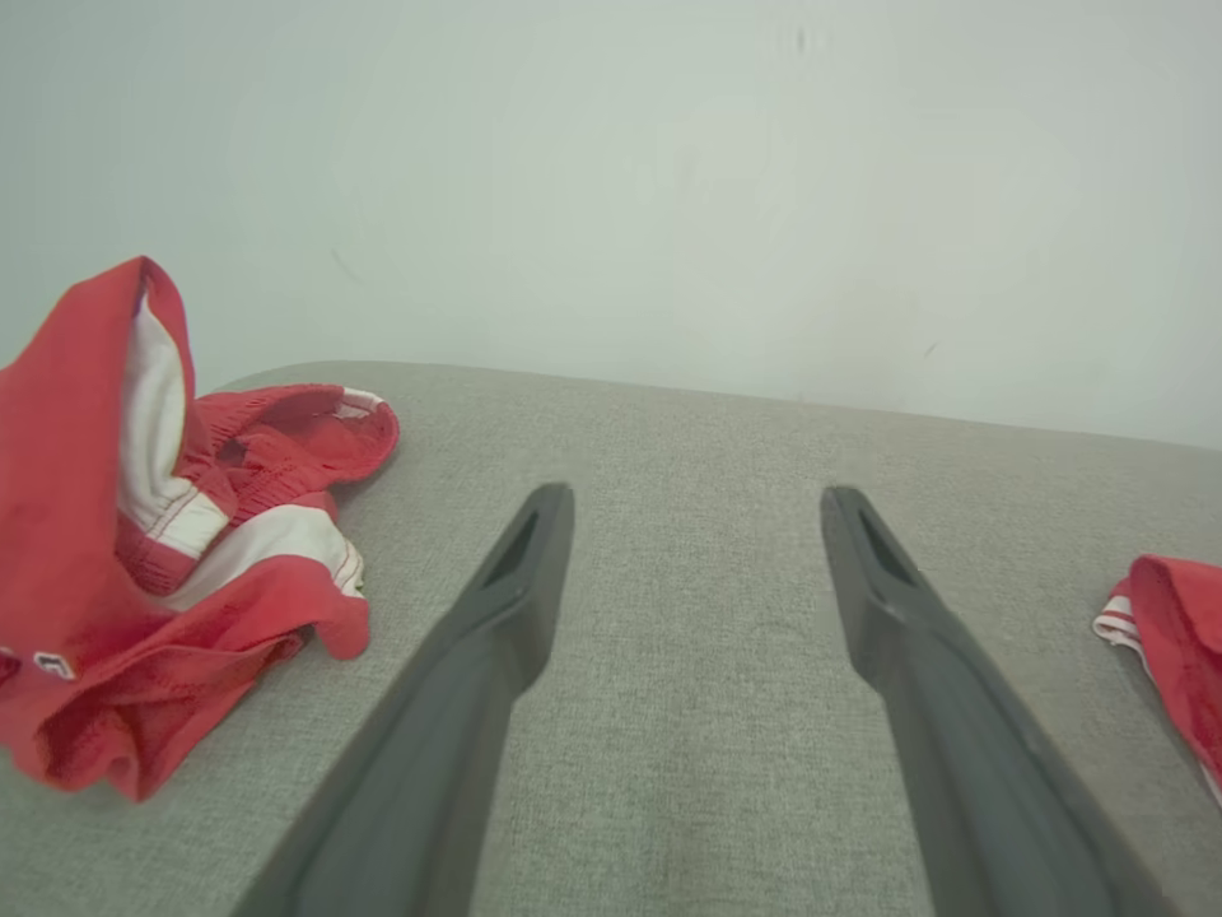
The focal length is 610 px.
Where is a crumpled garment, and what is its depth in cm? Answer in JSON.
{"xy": [24, 511], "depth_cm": 16.1}
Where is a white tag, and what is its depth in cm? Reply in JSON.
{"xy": [52, 662], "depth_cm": 16.4}
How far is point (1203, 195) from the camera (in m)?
0.54
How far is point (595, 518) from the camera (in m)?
0.30
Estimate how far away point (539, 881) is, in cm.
16.9
